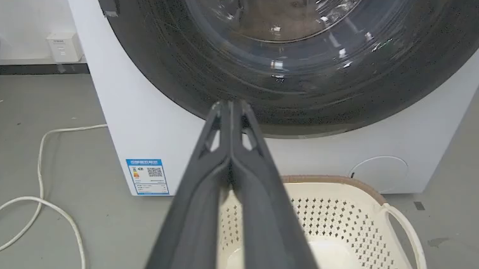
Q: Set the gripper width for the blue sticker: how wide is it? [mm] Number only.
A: 69
